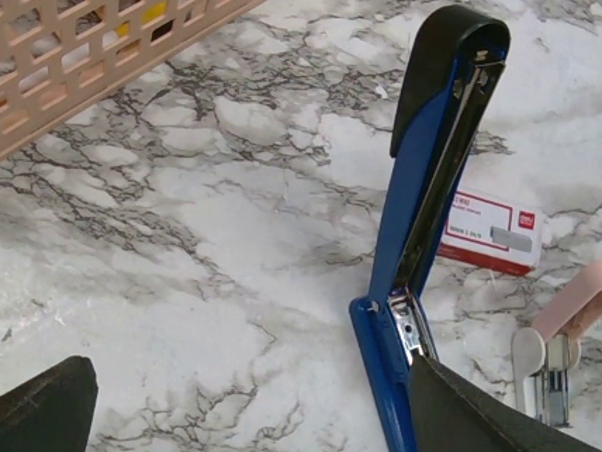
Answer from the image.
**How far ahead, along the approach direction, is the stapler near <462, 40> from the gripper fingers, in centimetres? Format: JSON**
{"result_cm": 11.5}

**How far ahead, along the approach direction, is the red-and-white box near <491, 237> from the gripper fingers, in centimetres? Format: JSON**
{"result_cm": 16.3}

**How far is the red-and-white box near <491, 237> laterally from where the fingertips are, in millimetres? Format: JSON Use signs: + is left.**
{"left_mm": -128}

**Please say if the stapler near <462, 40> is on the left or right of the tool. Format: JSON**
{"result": "right"}

